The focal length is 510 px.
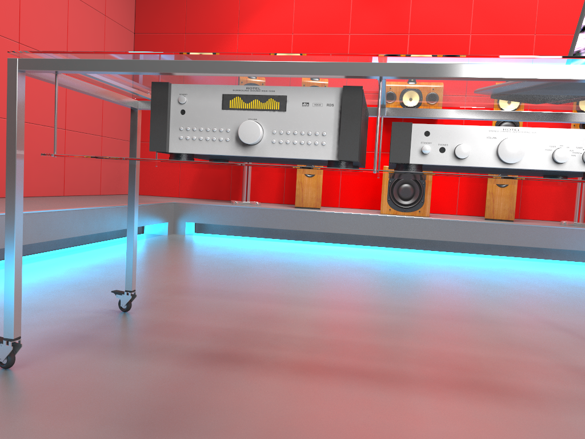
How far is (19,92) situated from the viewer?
107 centimetres

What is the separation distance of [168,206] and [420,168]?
3.04m

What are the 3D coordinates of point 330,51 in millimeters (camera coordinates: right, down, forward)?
(330, -1457, 4401)

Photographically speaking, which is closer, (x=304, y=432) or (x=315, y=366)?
(x=304, y=432)

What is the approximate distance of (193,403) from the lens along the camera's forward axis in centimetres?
101

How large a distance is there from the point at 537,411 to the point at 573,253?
9.69 feet

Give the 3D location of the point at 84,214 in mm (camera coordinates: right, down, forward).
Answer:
(-1127, -29, 2749)

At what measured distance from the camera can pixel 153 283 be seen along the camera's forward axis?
210 cm

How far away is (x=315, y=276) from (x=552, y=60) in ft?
5.60

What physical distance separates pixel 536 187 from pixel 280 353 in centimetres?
355

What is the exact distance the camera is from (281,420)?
0.95 metres

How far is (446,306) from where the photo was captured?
1.98 meters

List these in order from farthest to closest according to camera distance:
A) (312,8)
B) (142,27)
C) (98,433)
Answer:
(142,27) > (312,8) > (98,433)

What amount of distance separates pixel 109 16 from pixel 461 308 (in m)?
3.82

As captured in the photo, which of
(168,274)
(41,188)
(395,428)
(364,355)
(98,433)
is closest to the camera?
(98,433)

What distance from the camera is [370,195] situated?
4416 millimetres

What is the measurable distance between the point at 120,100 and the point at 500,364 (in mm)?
1283

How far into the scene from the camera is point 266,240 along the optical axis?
386cm

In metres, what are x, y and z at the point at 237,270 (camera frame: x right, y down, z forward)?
(-0.27, 0.25, 2.51)

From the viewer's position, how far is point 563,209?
4143 mm

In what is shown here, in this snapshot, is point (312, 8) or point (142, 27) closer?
point (312, 8)

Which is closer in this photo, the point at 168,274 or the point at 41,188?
the point at 168,274

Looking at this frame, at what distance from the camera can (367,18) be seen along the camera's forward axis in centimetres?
433
